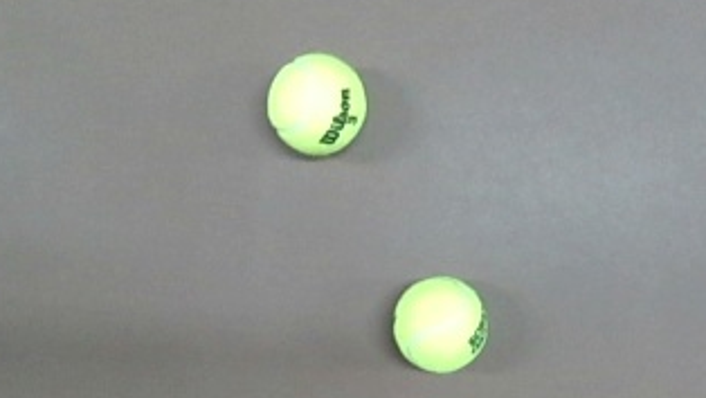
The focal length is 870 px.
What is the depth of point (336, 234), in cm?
64.9
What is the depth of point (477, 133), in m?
0.649
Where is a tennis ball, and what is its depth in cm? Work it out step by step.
Location: (318, 93)
Endpoints: (317, 55), (317, 156)
Span in pixels = 156 - 55 = 101 px
Physical span ≈ 6.8 cm
Distance from the camera = focal length · physical span / span in pixels = 870 · 6.8 / 101 = 58.6 cm
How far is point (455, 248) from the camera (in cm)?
65.5
